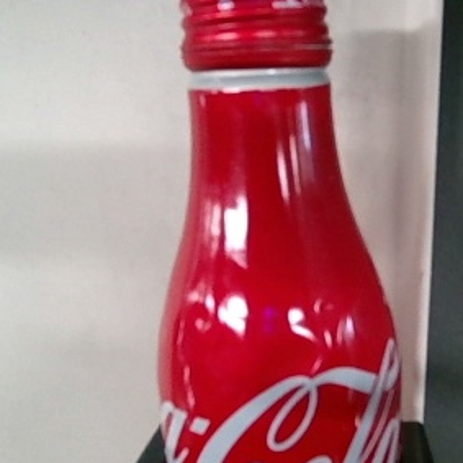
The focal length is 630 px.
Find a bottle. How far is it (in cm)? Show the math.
Location: (277, 334)
Edge pixels: (169, 292), (382, 292)
Apparent span = 382 - 169 = 213 px
True span ≈ 4.1 cm
Depth = focal length · true span / apparent span = 630 · 4.1 / 213 = 12.1 cm
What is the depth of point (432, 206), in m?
0.176
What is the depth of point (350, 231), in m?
0.120
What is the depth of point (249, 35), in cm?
10.8
